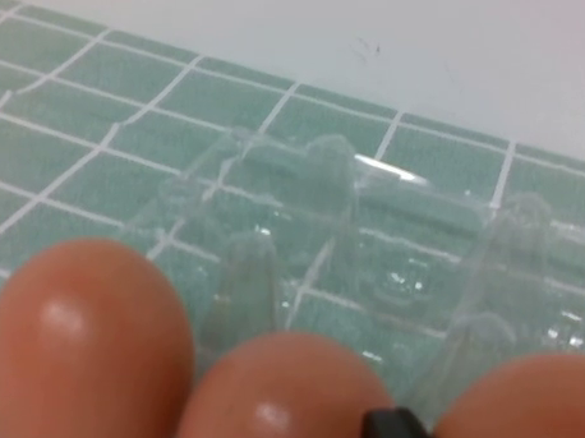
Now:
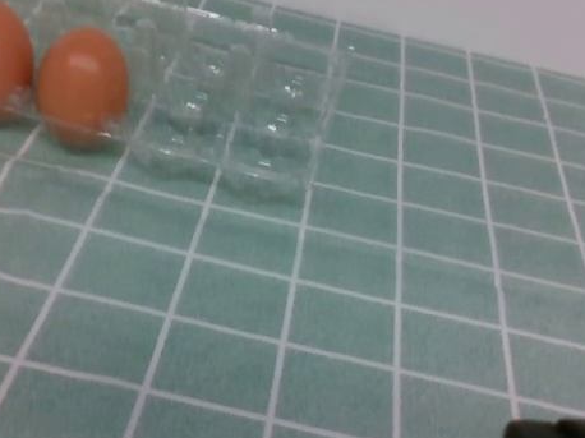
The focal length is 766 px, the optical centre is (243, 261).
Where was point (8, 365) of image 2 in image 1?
out of view
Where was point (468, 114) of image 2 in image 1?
out of view
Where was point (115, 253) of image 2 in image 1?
out of view
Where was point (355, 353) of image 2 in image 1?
out of view
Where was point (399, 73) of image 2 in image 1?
out of view
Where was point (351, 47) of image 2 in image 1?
out of view
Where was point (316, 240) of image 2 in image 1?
out of view
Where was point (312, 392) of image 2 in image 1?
out of view
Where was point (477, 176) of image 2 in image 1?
out of view
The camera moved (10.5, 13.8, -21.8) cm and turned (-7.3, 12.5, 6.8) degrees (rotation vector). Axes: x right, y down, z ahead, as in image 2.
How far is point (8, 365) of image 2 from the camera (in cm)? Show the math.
Same point in image 1: out of view, so can't triangulate
Depth by eye ≈ 26.3 cm
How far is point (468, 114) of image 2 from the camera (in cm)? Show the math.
Same point in image 1: out of view, so can't triangulate
Depth by eye ≈ 45.3 cm
